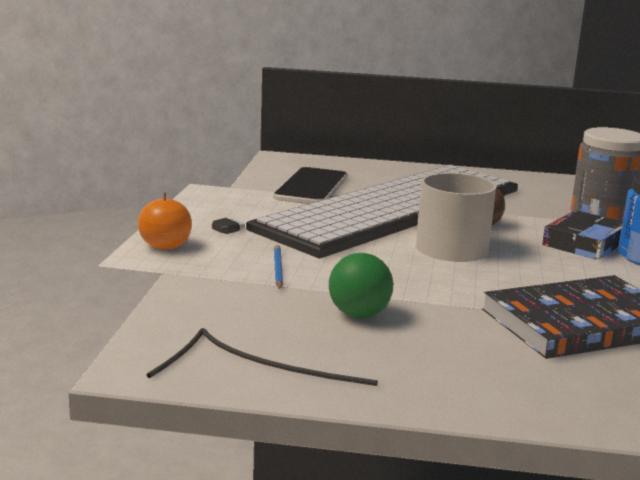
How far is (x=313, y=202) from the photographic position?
127.0cm

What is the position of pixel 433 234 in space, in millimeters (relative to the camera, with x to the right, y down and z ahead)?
(136, -7, 1090)

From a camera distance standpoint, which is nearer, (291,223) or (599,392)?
(599,392)

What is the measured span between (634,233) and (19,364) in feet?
5.869

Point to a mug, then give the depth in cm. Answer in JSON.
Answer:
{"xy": [455, 217], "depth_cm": 107.1}

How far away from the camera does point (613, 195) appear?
1219 mm

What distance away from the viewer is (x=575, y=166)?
1.544 m

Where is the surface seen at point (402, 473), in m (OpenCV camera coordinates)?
(0.163, 0.462, 1.796)

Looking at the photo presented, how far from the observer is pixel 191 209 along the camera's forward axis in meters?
1.230

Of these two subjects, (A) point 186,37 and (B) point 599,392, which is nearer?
(B) point 599,392

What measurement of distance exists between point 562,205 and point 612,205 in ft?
0.348

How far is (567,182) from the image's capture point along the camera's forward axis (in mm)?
1437

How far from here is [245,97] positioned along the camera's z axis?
3.706 meters

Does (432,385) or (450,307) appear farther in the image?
(450,307)

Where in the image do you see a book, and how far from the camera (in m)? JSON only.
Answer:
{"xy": [569, 315], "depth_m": 0.908}

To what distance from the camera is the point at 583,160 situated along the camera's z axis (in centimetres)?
123.4

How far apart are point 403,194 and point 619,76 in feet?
9.549

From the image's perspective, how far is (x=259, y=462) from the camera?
183.1 cm

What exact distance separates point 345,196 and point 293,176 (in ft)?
0.457
